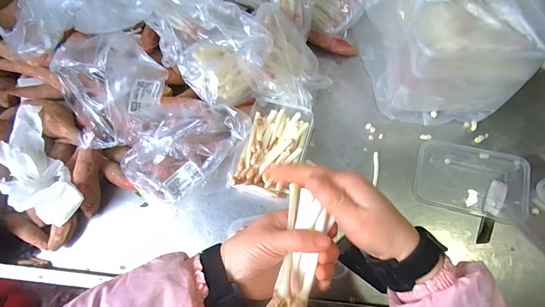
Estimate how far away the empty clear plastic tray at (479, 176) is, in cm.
50.5
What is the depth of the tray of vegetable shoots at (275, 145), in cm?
51.7
